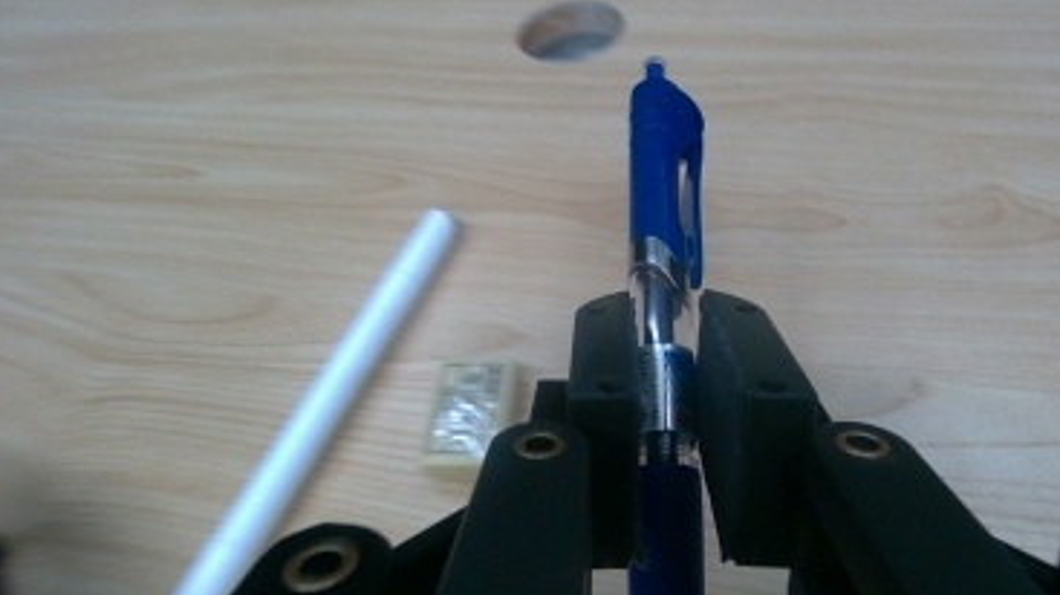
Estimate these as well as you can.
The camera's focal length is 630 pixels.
When the small pale rectangular eraser @ <475, 397> is moved to the long white stick @ <244, 532>, is the motion up or down in the image?
Down
Answer right or left: where is the blue pen @ <659, 270> relative to the long white stick @ <244, 532> in the photo?
Right
Relative to the blue pen @ <659, 270>, tell me if the small pale rectangular eraser @ <475, 397> is right or left in the image.
Left
Would you say the small pale rectangular eraser @ <475, 397> is wider than 4 cm?
No
On the screen, to get to the long white stick @ <244, 532>, which vertical direction does the blue pen @ <659, 270> need to take?
Down
